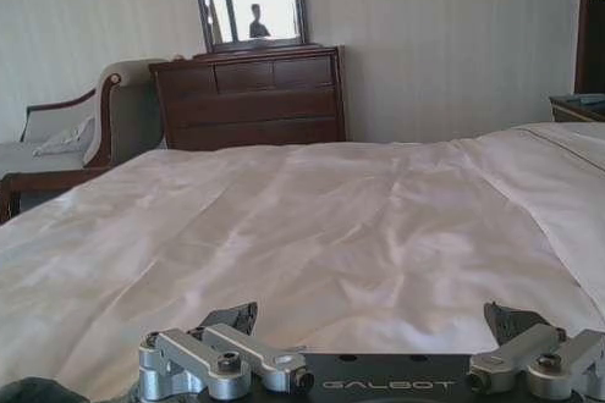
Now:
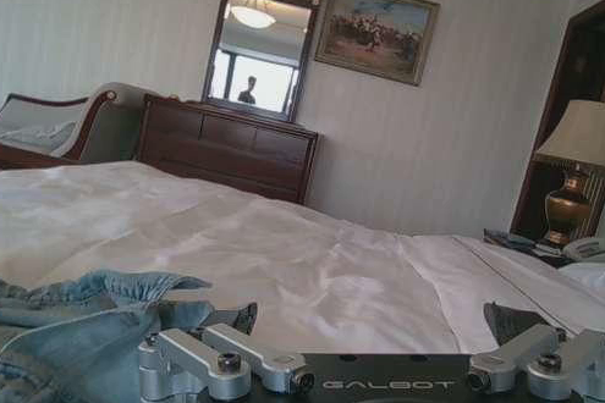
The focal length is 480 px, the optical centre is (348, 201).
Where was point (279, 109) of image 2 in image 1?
[291, 31]
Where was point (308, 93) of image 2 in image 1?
[313, 4]
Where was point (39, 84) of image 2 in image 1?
[49, 89]
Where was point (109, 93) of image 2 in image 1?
[112, 77]
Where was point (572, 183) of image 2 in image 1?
out of view
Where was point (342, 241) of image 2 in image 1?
[400, 175]
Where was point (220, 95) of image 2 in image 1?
[228, 37]
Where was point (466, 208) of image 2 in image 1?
[519, 75]
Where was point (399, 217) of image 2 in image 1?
[449, 108]
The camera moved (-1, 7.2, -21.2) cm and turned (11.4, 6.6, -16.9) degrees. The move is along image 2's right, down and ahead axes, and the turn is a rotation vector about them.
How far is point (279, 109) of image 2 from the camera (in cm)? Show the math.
Match in image 1: (291, 31)
Lens distortion: small
Corrected for the turn = (291, 31) rotated by (-11.4, -6.6, 16.9) degrees = (276, 113)
Parallax in y = 113 - 109 = 4 px, too small to triangulate
Depth ≈ 359.7 cm
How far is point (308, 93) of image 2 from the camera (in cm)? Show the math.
Match in image 1: (313, 4)
Lens distortion: small
Corrected for the turn = (313, 4) rotated by (-11.4, -6.6, 16.9) degrees = (304, 97)
Parallax in x = 304 - 308 = -4 px, too small to triangulate
Depth ≈ 362.1 cm
